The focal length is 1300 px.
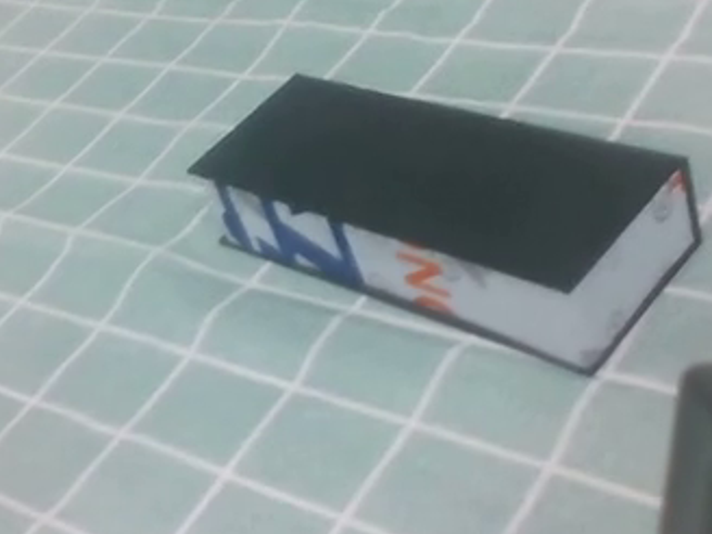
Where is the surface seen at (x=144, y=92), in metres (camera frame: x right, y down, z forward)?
(-0.102, -0.084, 0.620)

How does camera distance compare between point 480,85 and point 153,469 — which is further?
point 480,85

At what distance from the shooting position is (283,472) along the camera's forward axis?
412 millimetres

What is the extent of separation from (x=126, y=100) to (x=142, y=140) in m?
0.041

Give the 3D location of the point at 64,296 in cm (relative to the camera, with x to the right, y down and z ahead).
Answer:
(-11.6, 1.2, 51.4)

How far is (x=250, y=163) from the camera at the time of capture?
1.571ft

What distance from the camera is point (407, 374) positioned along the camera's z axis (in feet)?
1.405

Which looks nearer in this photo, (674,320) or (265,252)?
(674,320)

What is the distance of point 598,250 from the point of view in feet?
1.303

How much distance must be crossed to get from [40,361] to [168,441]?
0.260 ft

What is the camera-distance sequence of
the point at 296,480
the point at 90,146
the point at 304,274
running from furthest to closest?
the point at 90,146
the point at 304,274
the point at 296,480

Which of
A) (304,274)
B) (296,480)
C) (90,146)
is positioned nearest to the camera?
(296,480)

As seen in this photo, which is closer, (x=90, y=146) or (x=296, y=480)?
(x=296, y=480)

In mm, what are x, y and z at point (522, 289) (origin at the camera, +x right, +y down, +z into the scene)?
(50, 7, 400)

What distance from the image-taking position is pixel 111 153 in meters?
0.587

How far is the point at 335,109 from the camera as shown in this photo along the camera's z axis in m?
0.489

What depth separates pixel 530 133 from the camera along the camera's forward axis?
447 millimetres

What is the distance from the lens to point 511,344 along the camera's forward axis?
0.422 metres

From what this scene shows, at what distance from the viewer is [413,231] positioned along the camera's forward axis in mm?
425

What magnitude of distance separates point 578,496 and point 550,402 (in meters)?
0.036

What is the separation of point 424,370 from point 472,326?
0.021m

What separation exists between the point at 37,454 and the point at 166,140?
0.596 feet

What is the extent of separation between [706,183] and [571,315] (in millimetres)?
95
